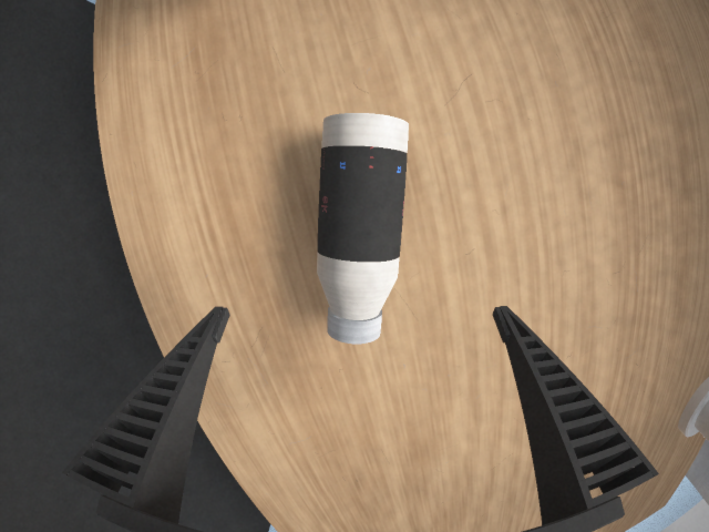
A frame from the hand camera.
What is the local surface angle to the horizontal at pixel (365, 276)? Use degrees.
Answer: 11 degrees.
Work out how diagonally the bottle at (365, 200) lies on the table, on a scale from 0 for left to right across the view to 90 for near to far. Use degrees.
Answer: 87 degrees.
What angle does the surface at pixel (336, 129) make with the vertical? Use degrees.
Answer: 52 degrees.
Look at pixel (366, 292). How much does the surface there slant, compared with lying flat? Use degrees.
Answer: 26 degrees.
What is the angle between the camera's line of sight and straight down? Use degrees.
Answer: 15 degrees.
